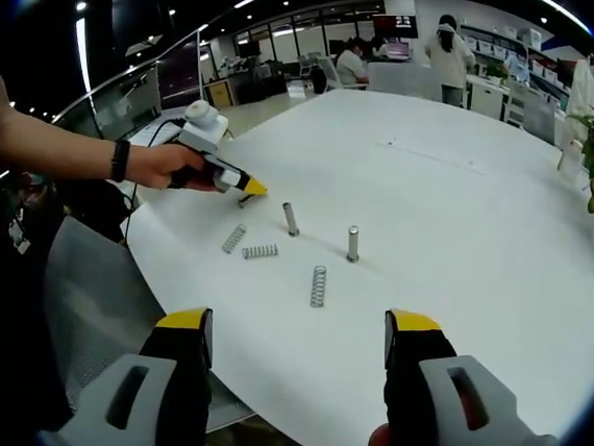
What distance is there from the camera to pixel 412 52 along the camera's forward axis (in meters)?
2.067

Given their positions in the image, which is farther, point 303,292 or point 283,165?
point 283,165

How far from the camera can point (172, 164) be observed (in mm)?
283

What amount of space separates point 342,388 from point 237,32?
672.9 centimetres

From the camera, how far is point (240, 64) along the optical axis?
4188 mm

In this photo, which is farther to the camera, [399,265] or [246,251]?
[246,251]

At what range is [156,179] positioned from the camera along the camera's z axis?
28.0 cm

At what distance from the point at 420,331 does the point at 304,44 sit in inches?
249.89

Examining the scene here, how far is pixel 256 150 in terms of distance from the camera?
0.593 meters

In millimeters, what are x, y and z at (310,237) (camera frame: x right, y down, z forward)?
(20, 21, 332)

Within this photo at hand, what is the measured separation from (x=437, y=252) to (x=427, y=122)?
0.555 metres

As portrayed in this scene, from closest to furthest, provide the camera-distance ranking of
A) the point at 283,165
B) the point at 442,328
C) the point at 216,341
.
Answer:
the point at 442,328
the point at 216,341
the point at 283,165

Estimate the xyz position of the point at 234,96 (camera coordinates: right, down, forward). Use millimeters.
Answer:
(-1408, -2881, 4302)

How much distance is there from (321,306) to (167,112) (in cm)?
80.8

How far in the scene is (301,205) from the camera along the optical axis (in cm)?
38.6

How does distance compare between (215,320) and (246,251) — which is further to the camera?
(246,251)

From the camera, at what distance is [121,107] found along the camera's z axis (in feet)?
12.109

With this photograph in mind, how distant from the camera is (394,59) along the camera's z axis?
2.248 m

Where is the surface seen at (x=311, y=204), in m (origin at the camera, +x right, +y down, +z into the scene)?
(0.025, -0.032, 0.384)

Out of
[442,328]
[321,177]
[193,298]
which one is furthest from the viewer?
[321,177]

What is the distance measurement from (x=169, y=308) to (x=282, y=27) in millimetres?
6400

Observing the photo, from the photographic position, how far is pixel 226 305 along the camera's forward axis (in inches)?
10.59

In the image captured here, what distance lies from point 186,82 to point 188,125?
0.368 m
